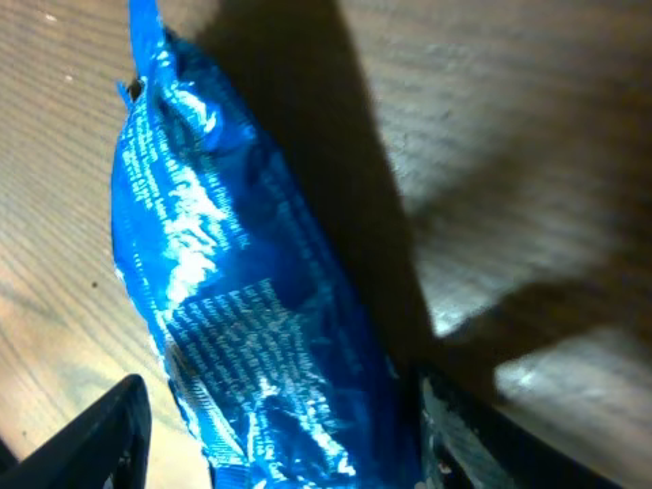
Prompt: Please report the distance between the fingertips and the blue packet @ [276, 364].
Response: 0.8 in

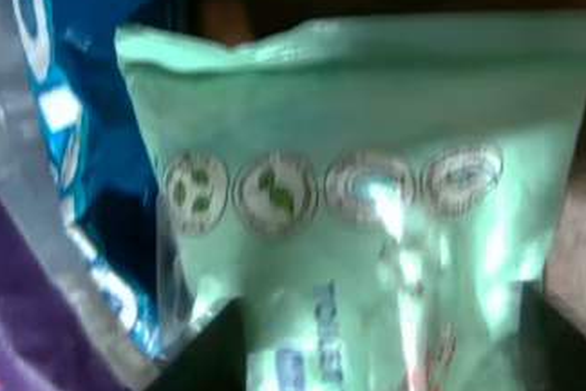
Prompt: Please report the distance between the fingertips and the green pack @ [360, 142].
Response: 1.3 in

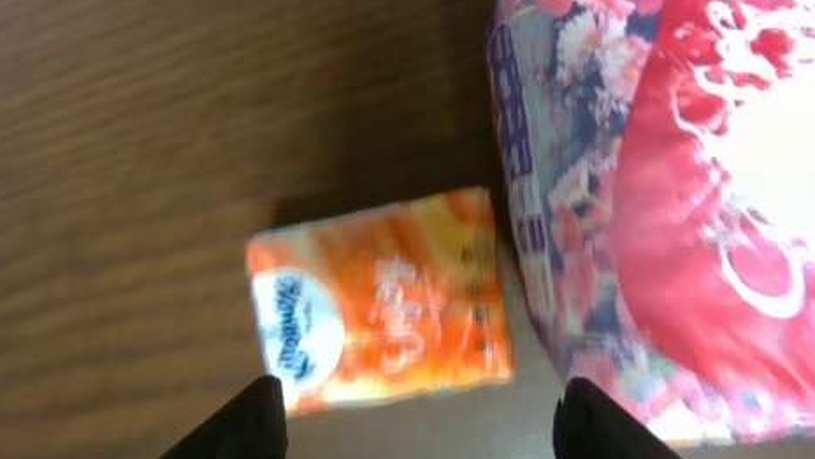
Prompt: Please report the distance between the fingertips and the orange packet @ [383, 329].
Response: 2.6 in

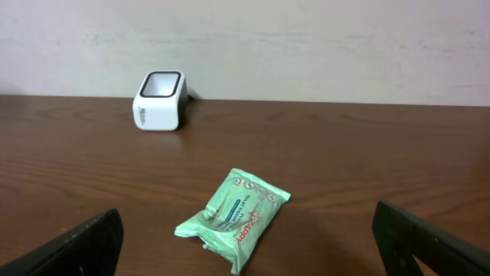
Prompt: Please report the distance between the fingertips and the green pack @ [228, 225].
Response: 6.8 in

